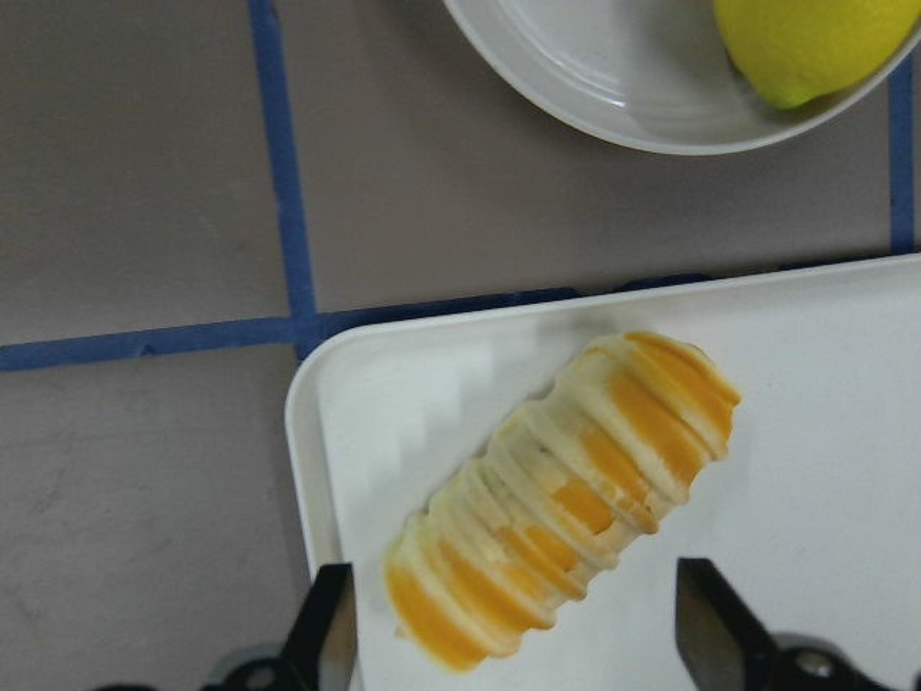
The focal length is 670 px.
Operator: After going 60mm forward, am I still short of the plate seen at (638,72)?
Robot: yes
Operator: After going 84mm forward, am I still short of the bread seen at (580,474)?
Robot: no
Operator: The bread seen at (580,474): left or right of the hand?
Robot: right
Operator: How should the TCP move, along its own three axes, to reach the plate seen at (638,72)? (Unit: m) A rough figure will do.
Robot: 0.05m right, 0.15m up, 0.09m forward
